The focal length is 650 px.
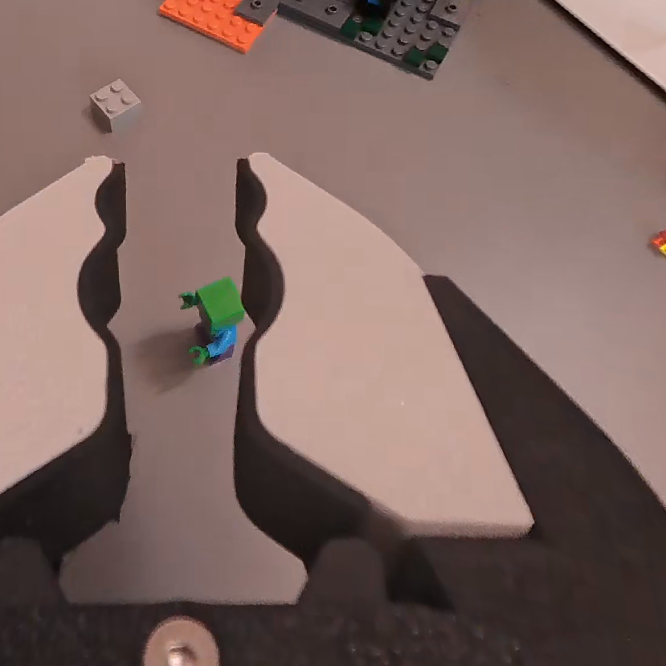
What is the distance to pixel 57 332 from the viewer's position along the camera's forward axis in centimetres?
8.0

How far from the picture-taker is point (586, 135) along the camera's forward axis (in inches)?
12.05

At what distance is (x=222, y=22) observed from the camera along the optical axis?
0.280 meters

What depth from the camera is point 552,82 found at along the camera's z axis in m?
0.314

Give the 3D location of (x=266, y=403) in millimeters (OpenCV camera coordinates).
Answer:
(-8, 8, 78)

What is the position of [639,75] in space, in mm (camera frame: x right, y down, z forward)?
(138, -124, 326)

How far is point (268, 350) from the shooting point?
0.276ft

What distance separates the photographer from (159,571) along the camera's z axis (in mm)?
210

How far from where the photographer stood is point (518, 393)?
86 mm

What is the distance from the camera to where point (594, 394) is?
264 mm

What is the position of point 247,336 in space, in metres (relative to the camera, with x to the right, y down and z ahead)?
(-0.033, 0.000, 0.240)

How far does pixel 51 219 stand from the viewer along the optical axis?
3.81 inches
